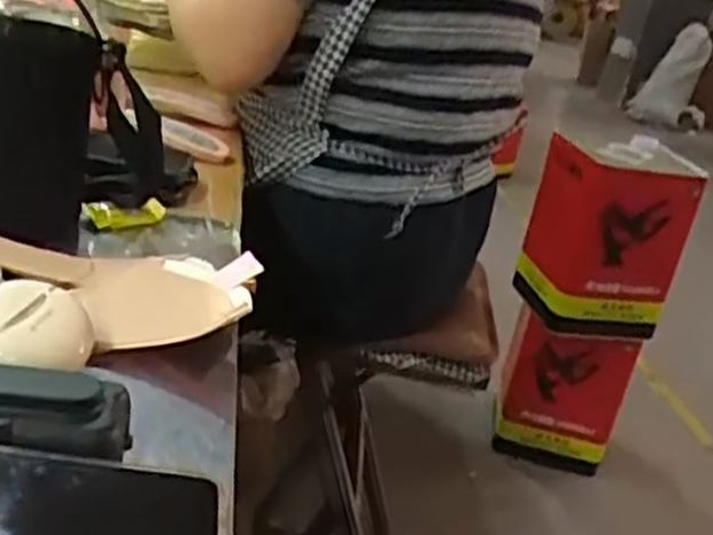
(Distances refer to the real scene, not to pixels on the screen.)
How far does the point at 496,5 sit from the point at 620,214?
951mm

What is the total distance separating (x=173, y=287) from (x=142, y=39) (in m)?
0.65

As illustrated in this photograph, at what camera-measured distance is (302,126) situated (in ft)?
2.99

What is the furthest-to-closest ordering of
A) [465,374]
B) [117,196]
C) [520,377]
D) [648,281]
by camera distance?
[520,377], [648,281], [465,374], [117,196]

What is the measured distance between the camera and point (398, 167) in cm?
91.9

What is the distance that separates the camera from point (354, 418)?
3.723 ft

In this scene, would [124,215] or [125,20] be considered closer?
[124,215]

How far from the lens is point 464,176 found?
39.32 inches

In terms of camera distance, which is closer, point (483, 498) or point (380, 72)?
point (380, 72)

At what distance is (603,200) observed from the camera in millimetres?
1729

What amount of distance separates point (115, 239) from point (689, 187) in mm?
1327

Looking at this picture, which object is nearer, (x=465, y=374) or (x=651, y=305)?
(x=465, y=374)

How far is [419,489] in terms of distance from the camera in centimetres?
194.8

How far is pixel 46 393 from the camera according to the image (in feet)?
1.25

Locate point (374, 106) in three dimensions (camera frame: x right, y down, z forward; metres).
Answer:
(0.018, -0.157, 0.863)

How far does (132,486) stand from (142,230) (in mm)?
301

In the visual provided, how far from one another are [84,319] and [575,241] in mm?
1437

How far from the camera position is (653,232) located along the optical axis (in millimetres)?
1733

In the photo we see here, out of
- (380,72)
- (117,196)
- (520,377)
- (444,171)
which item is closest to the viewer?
(117,196)

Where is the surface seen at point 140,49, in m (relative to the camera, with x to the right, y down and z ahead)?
(-0.263, -0.265, 1.078)

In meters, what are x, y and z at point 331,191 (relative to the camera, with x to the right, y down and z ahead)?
(-0.026, -0.079, 0.917)

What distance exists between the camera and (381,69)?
2.790 feet

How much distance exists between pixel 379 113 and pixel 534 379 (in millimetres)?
1194
